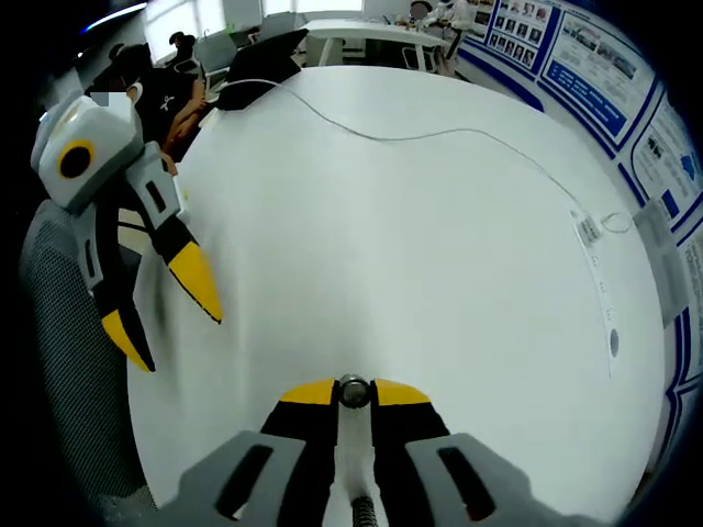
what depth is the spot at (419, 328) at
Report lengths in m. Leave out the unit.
0.165
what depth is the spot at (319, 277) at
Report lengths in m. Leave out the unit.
0.178
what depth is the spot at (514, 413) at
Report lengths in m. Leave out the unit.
0.135
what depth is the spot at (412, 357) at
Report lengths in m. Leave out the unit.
0.156
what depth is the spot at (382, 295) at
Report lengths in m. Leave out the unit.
0.174
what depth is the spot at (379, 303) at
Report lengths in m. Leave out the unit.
0.172
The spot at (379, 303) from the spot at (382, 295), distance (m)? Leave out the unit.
0.007
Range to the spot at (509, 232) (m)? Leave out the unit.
0.209
